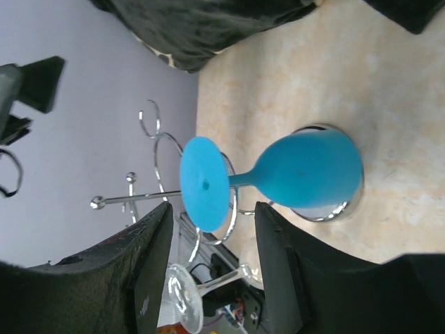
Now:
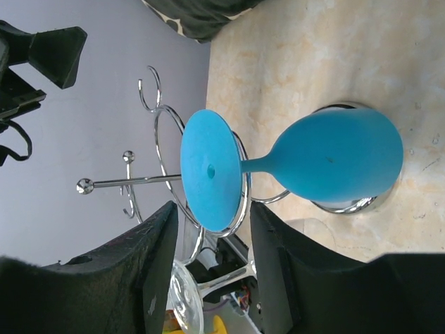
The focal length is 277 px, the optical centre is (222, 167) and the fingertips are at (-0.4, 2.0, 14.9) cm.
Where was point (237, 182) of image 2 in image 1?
[226, 191]
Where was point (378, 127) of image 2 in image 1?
[339, 145]
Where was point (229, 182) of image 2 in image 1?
[220, 193]
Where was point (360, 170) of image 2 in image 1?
[326, 180]
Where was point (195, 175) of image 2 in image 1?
[192, 188]
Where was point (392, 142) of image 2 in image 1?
[351, 157]
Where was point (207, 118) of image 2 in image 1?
[202, 143]
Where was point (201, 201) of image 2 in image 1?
[197, 210]
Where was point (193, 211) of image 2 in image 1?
[190, 217]
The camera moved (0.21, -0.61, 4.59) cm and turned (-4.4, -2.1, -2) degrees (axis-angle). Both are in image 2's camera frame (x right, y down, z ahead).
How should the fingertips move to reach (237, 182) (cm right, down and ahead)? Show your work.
Same point in image 1: (226, 191)
Lens distortion: small
Without the rotation = (226, 191) rotated by (4.4, 2.1, 2) degrees = (236, 170)
Shift in y = 170 - 182 = -12 px
Pixels from centre = 170 - 167 = 3 px
Depth = (focal length * move down - pixels from centre * move ahead) / shift = (277 * (-0.61) - 3 * 4.59) / (-12) = (-168.97 - 13.77) / (-12) = -182.74 / (-12) = 15.2 cm
Right of the camera = (x - centre x) * depth / focal length = (237 - 222) * 15.2 / 277 = 0.8 cm
Down from the camera = (y - centre y) * depth / focal length = (182 - 167) * 15.2 / 277 = 0.8 cm
Offset = (right, down, depth) - fingertips = (0.8, 0.8, 15.2) - (-0.4, 2.0, 14.9) = (1.2, -1.2, 0.3) cm
If I closed now, would that point be between the fingertips? maybe
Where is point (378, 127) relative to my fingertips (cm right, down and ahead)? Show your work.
Same point in image 1: (339, 145)
Lens distortion: small
Without the rotation = (339, 145) rotated by (4.4, 2.1, 2) degrees = (353, 127)
Shift in x = 353 - 378 = -25 px
Pixels from centre = 353 - 222 = 131 px
Depth = (focal length * move right - pixels from centre * move ahead) / shift = (277 * 0.21 - 131 * 4.59) / (-25) = (58.17 - 601.29) / (-25) = -543.12 / (-25) = 21.7 cm
Right of the camera: about 12.4 cm
Down from the camera: about -3.2 cm
Offset = (right, down, depth) - fingertips = (12.4, -3.2, 21.7) - (-0.4, 2.0, 14.9) = (12.8, -5.2, 6.8) cm
If I closed now, would that point be between the fingertips? no
